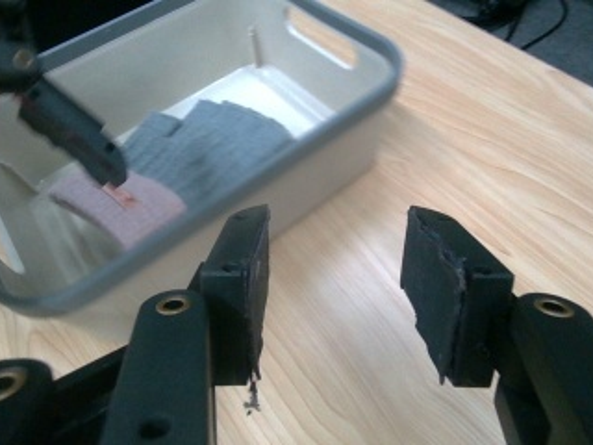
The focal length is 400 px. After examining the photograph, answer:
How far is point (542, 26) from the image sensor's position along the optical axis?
4.472 ft

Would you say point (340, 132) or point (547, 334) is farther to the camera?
point (340, 132)

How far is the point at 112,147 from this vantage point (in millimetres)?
147

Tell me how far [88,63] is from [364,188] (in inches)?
9.03

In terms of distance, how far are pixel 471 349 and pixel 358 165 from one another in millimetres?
233

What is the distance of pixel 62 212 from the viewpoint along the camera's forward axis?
1.019 feet

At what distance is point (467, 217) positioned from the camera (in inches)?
11.36

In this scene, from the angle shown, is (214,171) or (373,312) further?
(214,171)

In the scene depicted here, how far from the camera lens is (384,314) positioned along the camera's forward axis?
0.255 metres

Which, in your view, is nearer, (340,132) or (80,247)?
(340,132)

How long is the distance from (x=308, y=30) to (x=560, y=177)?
0.236 m

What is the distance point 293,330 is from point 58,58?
255 millimetres

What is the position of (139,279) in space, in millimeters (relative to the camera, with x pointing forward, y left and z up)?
(210, 82, -29)

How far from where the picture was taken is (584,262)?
0.264 m

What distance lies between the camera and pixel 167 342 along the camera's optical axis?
60 mm

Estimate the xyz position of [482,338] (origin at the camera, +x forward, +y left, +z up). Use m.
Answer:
(0.075, -0.035, -0.022)

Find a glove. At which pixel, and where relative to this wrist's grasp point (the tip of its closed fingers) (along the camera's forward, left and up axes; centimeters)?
(212, 139), offset (20.1, 7.5, 7.1)

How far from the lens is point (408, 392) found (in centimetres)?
23.0
